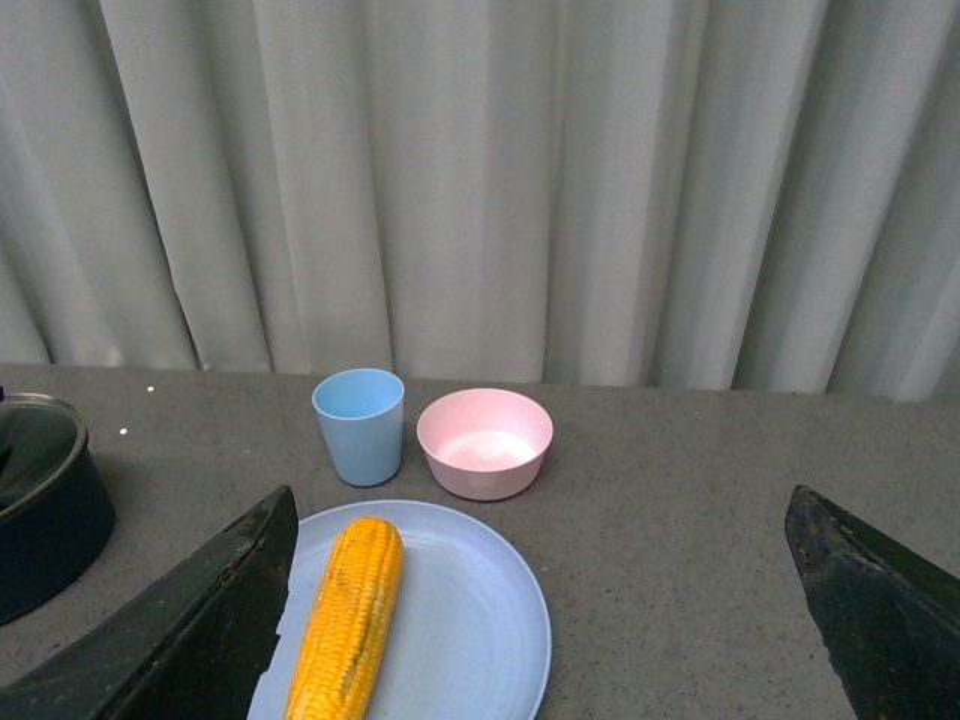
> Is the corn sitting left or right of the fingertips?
Left
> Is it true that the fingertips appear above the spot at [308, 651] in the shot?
Yes
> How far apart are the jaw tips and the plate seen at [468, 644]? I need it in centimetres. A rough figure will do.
33cm
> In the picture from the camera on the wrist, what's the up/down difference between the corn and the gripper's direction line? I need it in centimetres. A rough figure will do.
24cm down
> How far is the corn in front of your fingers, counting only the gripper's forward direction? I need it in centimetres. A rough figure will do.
14cm
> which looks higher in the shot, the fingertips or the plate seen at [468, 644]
The fingertips
